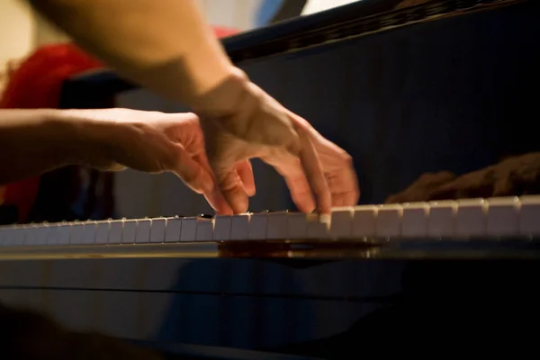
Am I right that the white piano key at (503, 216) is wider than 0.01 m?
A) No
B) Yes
B
